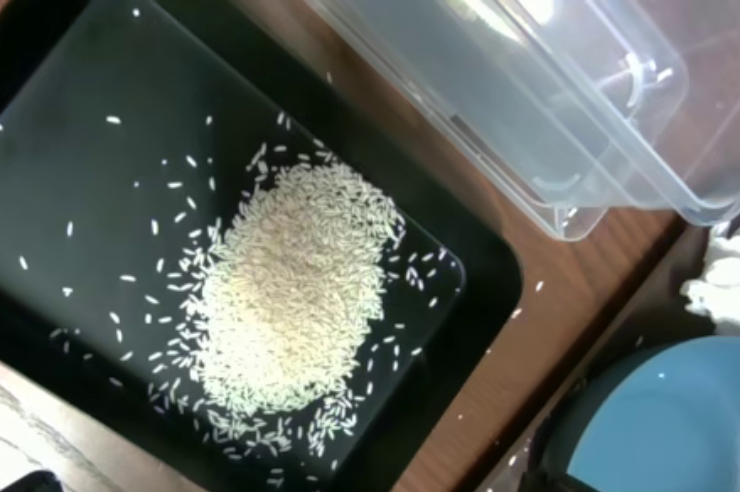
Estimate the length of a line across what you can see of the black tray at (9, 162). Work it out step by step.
Actual size ~ 19.2 cm
Opposite edges: (78, 405), (308, 73)
Size in the image = sqrt((308 - 78)**2 + (405 - 73)**2) = 404 px
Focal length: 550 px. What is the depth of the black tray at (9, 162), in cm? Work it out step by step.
Distance = focal length * actual size / size in the image = 550 * 19.2 / 404 = 26.1 cm
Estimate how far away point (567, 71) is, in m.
0.21
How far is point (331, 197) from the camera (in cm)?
29.6
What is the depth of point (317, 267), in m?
0.30
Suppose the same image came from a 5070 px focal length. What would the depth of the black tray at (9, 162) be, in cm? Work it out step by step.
Distance = focal length * actual size / size in the image = 5070 * 19.2 / 404 = 241.0 cm
